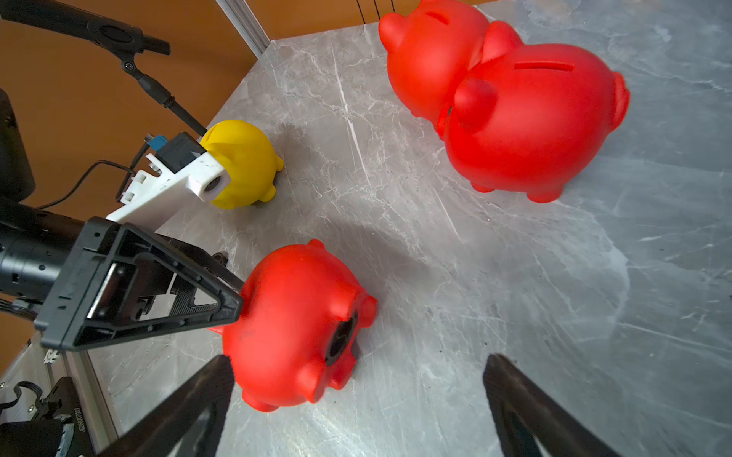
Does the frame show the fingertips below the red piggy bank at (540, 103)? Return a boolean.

True

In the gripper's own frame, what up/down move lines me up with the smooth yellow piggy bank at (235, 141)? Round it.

Up: 3 cm

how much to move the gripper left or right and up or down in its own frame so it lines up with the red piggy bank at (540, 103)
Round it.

Right: 12 cm, then up: 8 cm

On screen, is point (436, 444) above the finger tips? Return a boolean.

False

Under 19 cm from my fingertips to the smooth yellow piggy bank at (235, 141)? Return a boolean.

False

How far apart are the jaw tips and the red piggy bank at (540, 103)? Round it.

18 cm

